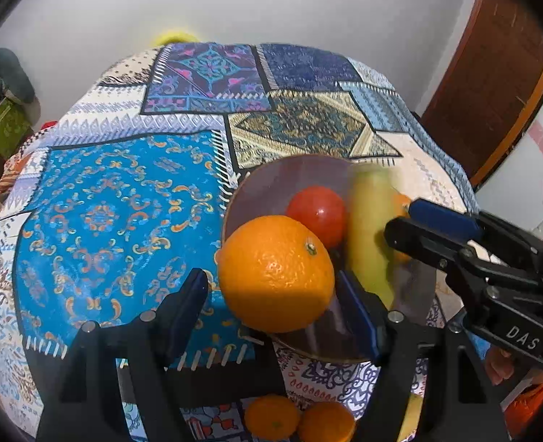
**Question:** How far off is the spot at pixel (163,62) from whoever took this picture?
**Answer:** 11.1 inches

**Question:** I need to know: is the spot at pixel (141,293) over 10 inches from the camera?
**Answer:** nope

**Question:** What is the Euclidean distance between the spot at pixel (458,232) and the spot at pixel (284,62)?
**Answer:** 16.9 inches

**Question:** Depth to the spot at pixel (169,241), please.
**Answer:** 6.2 inches

